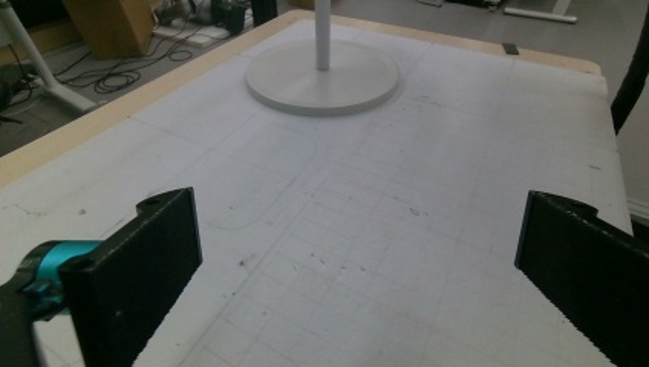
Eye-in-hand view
Distance of the spot at pixel <270, 303> from the lens, in mm? Roughly is fine. -> I'd say 221 millimetres.
Tell me the distance from the viewpoint to the spot at pixel <22, 225>. Give it in mm. Roughly is fine. -> About 267 millimetres from the camera.
how much farther is the spot at pixel <478, 194> compared to the spot at pixel <560, 231>
Give it in mm. Roughly is fine. -> The spot at pixel <478, 194> sits 226 millimetres further back.
I'm wondering how far the spot at pixel <560, 231> is from the spot at pixel <518, 34>. Give it in mm. Roughly is fine. -> Roughly 3015 millimetres in a straight line.
In terms of distance from the camera, does the spot at pixel <309, 81> exceed the spot at pixel <391, 16>? -> no
